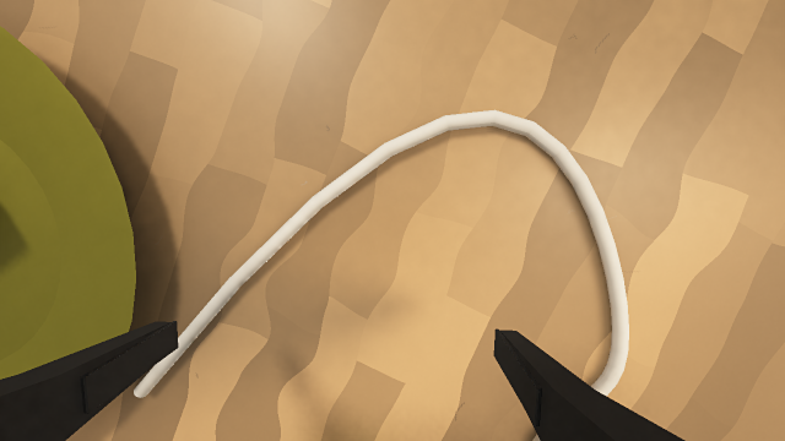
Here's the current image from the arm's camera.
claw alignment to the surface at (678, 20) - right: 14.4 cm, up: 12.4 cm
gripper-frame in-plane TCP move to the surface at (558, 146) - right: 9.2 cm, up: 6.9 cm
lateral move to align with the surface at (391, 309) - right: 1.8 cm
